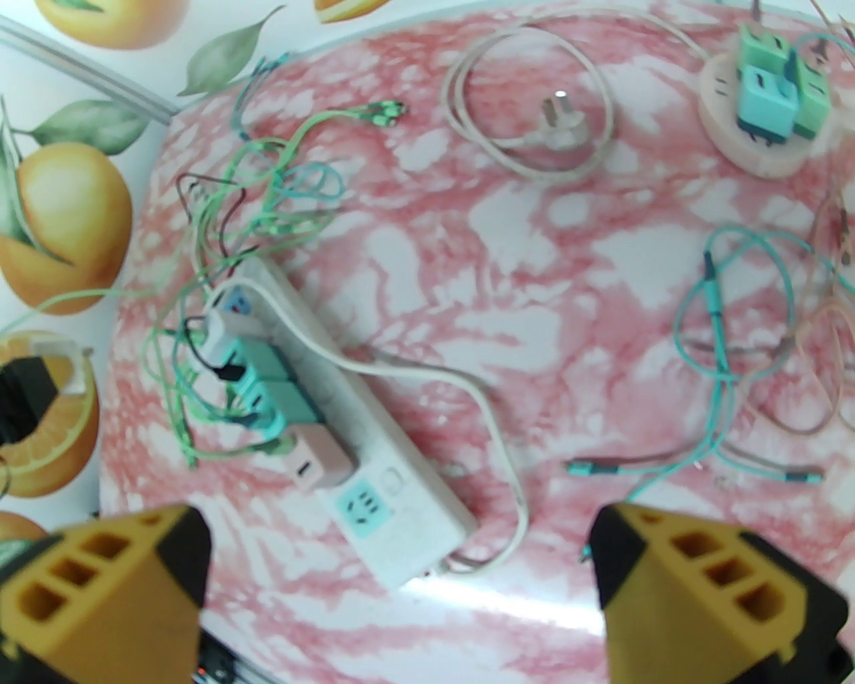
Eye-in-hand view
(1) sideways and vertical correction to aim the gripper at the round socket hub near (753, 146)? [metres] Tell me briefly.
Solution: Shift it 0.228 meters right and 0.097 meters up.
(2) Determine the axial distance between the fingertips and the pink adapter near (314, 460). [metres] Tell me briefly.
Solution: About 0.134 meters, forward only.
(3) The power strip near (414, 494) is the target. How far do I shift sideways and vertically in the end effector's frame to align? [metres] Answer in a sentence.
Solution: It's 0.006 meters right and 0.136 meters down in the gripper's frame.
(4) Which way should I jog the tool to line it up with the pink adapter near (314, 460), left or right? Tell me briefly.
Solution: Looks like left.
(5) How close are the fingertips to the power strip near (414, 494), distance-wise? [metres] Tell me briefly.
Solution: Something like 0.190 meters.
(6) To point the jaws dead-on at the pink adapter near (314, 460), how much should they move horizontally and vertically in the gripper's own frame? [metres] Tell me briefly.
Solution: Go 0.054 meters left and 0.106 meters down.
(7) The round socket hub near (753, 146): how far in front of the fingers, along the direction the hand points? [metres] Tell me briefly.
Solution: 0.170 meters along the approach axis.
